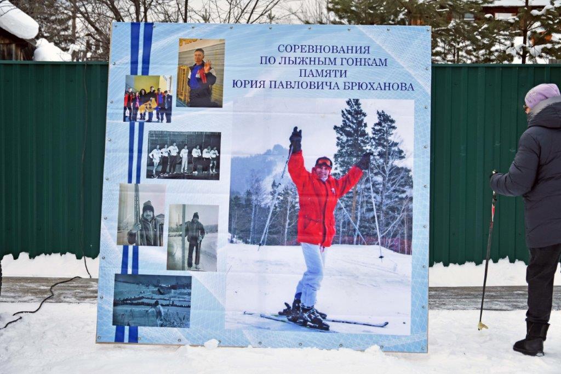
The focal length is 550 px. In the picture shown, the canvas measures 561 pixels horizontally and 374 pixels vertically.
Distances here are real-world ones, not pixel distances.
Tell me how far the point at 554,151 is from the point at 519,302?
192 cm

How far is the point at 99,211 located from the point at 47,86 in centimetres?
146

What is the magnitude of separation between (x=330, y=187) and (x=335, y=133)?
12.9 inches

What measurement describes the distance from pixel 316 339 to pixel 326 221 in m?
0.70

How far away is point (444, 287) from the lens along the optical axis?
18.3 ft

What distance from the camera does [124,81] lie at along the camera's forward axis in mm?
3367

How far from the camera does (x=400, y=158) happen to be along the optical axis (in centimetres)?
332

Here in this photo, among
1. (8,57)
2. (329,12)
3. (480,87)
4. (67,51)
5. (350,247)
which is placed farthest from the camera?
(67,51)

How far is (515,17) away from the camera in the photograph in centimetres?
1146

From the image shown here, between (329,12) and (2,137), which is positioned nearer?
(2,137)

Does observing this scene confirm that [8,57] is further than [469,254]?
Yes

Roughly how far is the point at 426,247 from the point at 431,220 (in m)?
2.77

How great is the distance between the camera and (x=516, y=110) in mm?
5824

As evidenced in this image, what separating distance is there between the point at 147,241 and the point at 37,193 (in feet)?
10.7

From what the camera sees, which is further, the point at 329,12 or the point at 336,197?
the point at 329,12

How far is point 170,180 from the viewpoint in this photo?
3.34 m

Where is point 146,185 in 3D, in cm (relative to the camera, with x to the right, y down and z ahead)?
(-81, -1, 335)

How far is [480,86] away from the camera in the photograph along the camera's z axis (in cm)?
582

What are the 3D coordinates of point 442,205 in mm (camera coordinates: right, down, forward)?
(1724, 201, 5898)

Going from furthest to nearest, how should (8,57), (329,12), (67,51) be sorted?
(67,51) > (8,57) > (329,12)

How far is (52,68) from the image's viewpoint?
5961 mm

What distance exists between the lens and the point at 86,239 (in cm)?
604

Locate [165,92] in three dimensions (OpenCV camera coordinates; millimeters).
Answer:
(-695, -569, 3355)
